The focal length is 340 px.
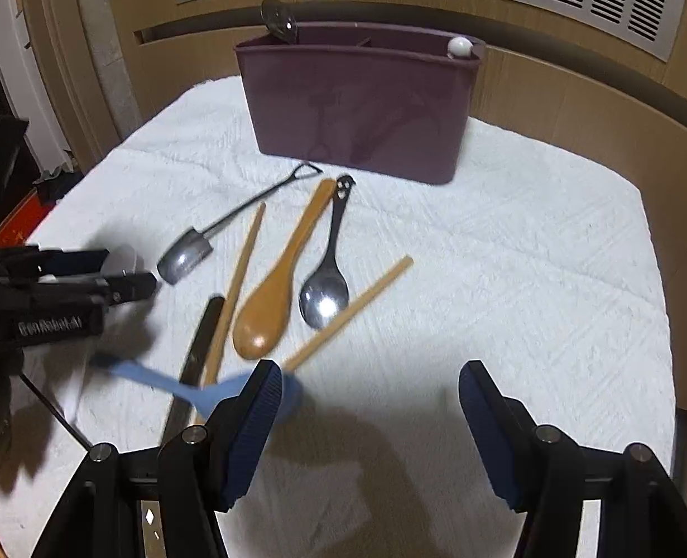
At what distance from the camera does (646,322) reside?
17.3 cm

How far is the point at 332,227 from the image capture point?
0.782ft

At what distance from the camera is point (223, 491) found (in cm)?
6.3

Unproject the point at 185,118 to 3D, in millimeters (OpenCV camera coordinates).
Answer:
(-202, -199, 365)

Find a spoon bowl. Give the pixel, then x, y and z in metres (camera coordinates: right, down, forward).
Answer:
(278, 18), at (-0.064, -0.236, 0.242)

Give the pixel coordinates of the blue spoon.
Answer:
(221, 396)

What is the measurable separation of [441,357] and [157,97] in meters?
0.647

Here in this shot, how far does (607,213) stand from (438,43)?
0.681 ft

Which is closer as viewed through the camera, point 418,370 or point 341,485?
point 341,485

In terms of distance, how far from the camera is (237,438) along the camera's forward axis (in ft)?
0.254

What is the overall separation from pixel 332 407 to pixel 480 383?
0.310 feet

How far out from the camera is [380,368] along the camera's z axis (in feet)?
0.590

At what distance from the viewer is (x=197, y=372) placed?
0.182 m

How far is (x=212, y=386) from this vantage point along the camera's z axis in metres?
0.175

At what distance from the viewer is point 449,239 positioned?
0.228 m

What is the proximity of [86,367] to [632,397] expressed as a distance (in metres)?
0.361

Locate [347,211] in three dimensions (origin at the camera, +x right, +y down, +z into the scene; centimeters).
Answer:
(0.3, -5.0, 24.9)

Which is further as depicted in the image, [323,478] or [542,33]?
[542,33]
